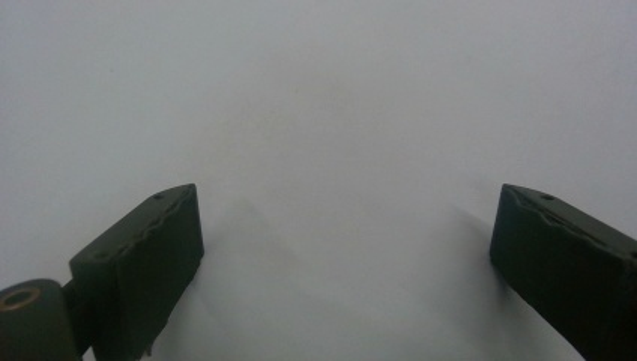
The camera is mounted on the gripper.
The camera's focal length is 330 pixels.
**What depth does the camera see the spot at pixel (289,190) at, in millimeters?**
108mm

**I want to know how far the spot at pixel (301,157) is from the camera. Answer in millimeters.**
114mm

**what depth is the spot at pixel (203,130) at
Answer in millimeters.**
119mm

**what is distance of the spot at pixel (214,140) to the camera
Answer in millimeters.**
117mm

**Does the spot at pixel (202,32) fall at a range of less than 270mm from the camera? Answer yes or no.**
yes

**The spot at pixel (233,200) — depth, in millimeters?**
107mm

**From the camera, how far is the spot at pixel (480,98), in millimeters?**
127mm

